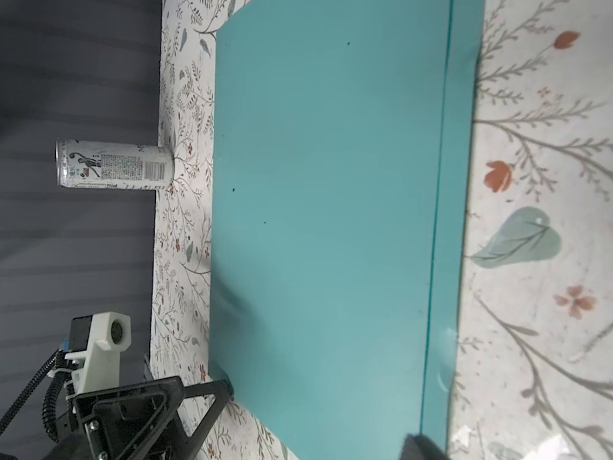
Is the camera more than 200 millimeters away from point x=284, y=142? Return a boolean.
true
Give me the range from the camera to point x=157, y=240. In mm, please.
606 millimeters
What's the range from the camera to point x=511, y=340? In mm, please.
166 millimeters
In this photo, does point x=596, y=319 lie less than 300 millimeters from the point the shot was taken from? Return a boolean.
true
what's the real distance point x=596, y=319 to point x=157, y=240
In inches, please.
22.4 inches
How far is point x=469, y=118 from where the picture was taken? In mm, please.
177 millimeters
